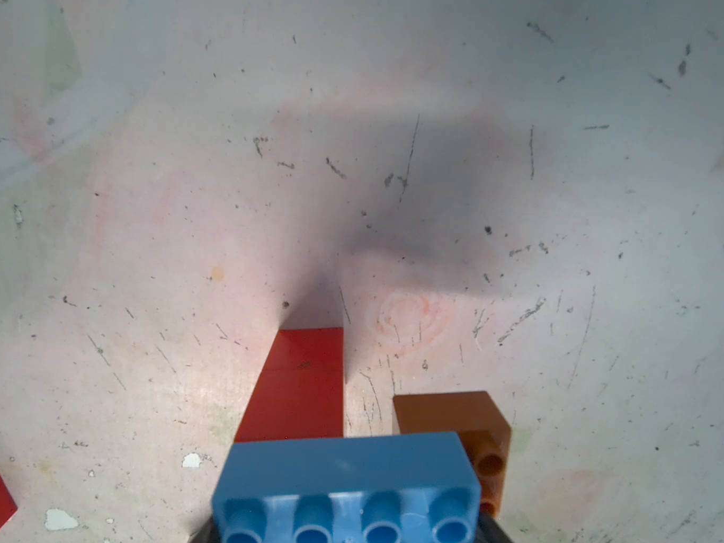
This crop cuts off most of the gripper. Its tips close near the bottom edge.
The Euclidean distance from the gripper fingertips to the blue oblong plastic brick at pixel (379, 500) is 2.4 centimetres.
